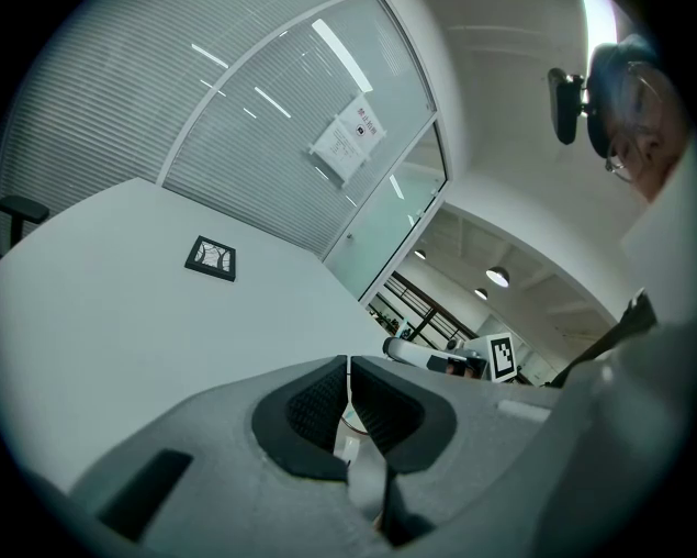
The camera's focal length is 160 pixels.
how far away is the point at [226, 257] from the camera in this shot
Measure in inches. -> It's 14.7 inches away.
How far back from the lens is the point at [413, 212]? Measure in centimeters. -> 188.4 centimeters from the camera.
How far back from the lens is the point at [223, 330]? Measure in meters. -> I'd estimate 0.225 meters.
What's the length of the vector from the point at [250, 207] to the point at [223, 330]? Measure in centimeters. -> My estimate is 74.5 centimeters.
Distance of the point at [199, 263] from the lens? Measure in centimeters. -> That's 28.5 centimeters.
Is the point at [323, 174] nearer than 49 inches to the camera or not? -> Yes
